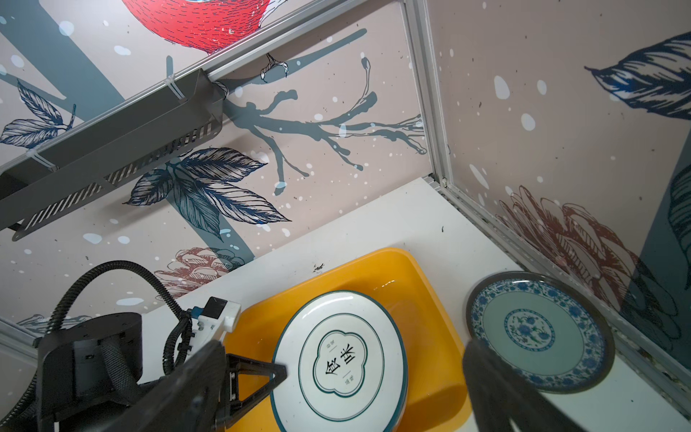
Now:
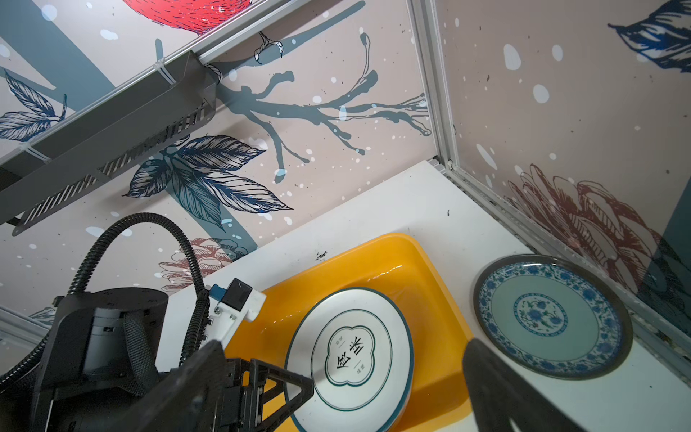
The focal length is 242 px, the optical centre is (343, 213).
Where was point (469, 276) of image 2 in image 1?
[462, 291]
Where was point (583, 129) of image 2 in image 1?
[566, 156]
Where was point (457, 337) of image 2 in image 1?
[450, 350]
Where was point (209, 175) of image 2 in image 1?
[211, 186]
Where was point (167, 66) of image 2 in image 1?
[177, 82]
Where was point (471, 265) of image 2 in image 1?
[464, 281]
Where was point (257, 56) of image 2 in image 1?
[263, 75]
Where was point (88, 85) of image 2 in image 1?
[98, 97]
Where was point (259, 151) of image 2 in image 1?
[261, 164]
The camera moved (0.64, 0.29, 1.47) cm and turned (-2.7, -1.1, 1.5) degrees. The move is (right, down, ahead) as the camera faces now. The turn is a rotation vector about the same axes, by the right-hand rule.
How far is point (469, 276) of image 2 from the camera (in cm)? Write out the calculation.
Match in image 1: (462, 291)
Lens distortion: small
With the camera's turn undone = (462, 291) rotated by (2.7, 1.1, -1.5) degrees = (468, 276)
Shift in x = 468 − 469 = -1 px, too small to triangulate
Depth ≈ 38.3 cm
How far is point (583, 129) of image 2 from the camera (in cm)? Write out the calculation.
Match in image 1: (566, 156)
Lens distortion: small
With the camera's turn undone = (566, 156) rotated by (2.7, 1.1, -1.5) degrees = (576, 137)
Shift in y = 137 − 129 = 8 px, too small to triangulate
Depth ≈ 27.6 cm
